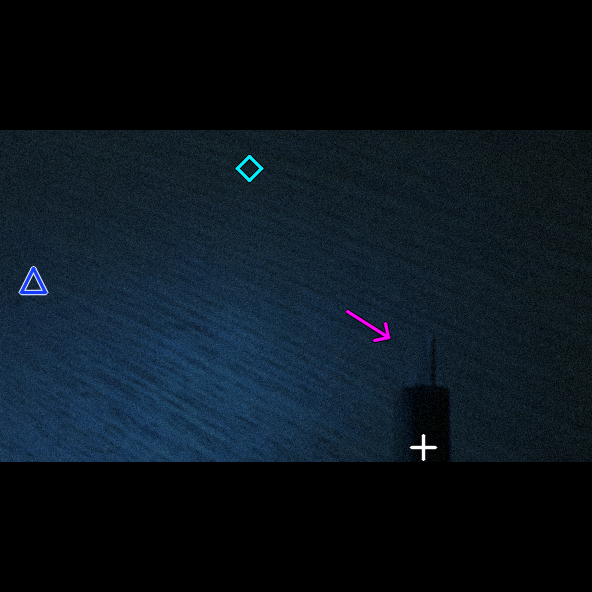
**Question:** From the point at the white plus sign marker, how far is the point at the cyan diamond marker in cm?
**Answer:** 7.9 cm

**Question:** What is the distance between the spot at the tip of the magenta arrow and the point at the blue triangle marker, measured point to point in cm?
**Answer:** 11.3 cm

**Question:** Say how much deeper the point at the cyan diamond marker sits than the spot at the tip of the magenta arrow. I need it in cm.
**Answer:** 2.2 cm

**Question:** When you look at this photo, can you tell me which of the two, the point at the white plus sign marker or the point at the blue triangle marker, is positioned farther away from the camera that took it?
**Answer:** the point at the blue triangle marker

